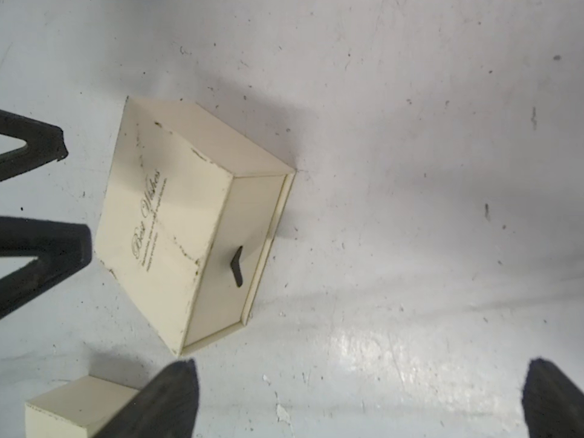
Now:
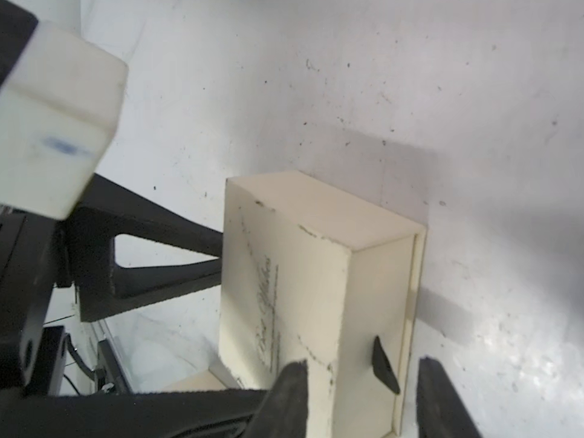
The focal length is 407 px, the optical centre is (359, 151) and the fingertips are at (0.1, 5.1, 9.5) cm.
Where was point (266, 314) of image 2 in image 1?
[147, 217]
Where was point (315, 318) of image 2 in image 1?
[192, 223]
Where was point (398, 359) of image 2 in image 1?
[254, 268]
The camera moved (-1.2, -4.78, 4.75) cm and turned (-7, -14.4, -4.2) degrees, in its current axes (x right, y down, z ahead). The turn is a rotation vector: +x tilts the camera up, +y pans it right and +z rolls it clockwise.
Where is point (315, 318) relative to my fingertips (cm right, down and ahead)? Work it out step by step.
Match in image 1: (192, 223)
Lens distortion: small
Without the rotation = (192, 223) rotated by (7, 14.4, 4.2) degrees = (301, 161)
Disparity in y = 161 - 318 = -157 px
Pixels from centre = 161 - 151 = 10 px
Depth = (focal length * move down - pixels from centre * move ahead) / disparity = (407 * (-4.78) - 10 * 4.75) / (-157) = (-1945.46 - 47.5) / (-157) = -1992.96 / (-157) = 12.7 cm
Right of the camera ~ -1.4 cm
Down from the camera ~ 4.9 cm
Offset = (right, down, depth) - fingertips = (-1.4, 4.9, 12.7) - (0.1, 5.1, 9.5) = (-1.5, -0.2, 3.2) cm
Between the fingers? no
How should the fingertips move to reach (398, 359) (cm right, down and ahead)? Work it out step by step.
Match in image 1: (254, 268)
Lens distortion: small
Without the rotation = (254, 268) rotated by (7, 14.4, 4.2) degrees = (354, 209)
Disparity in y = 209 - 359 = -150 px
Pixels from centre = 209 - 151 = 58 px
Depth = (focal length * move down - pixels from centre * move ahead) / disparity = (407 * (-4.78) - 58 * 4.75) / (-150) = (-1945.46 - 275.5) / (-150) = -2220.96 / (-150) = 14.8 cm
Right of the camera ~ 1.4 cm
Down from the camera ~ 7.1 cm
Offset = (right, down, depth) - fingertips = (1.4, 7.1, 14.8) - (0.1, 5.1, 9.5) = (1.3, 2.0, 5.3) cm
Between the fingers? no
